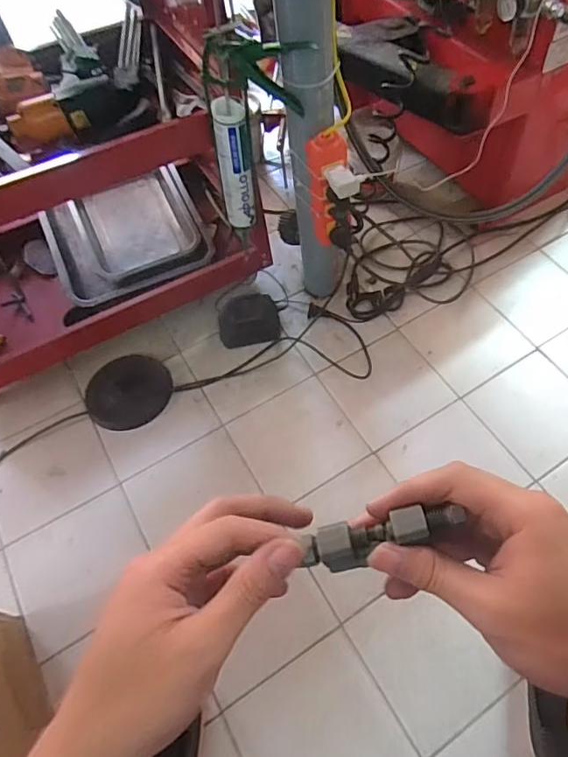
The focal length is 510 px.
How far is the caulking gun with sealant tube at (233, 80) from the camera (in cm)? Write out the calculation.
Edge pixels: (261, 41), (230, 225)
True size ~ 29.3 cm
Size in pixels = sqrt((261 - 230)**2 + (225 - 41)**2) = 187 px
Distance from the camera = focal length * true size / size in pixels = 510 * 29.3 / 187 = 79.9 cm
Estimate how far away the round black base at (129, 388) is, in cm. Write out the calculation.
Edge pixels: (84, 392), (173, 392)
True size ~ 17.1 cm
Size in pixels = 173 - 84 = 89 px
Distance from the camera = focal length * true size / size in pixels = 510 * 17.1 / 89 = 98.0 cm
